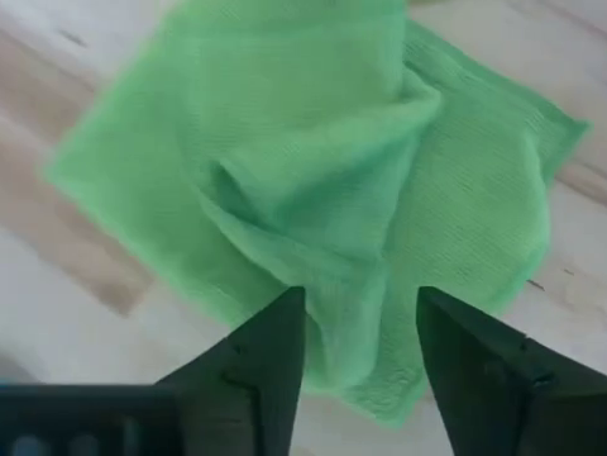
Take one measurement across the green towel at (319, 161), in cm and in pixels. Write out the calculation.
Real span ≈ 19.2 cm
Endpoints: (154, 36), (506, 302)
Apparent span = √((506 − 154)² + (302 − 36)²) = 441 px
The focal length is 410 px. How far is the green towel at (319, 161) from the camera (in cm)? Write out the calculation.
Distance from the camera = focal length × real span / apparent span = 410 × 19.2 / 441 = 17.9 cm
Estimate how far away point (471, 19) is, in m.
0.19
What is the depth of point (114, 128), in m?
0.18
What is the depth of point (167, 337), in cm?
17.8
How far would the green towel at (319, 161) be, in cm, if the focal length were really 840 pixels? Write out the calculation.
Distance from the camera = focal length × real span / apparent span = 840 × 19.2 / 441 = 36.6 cm
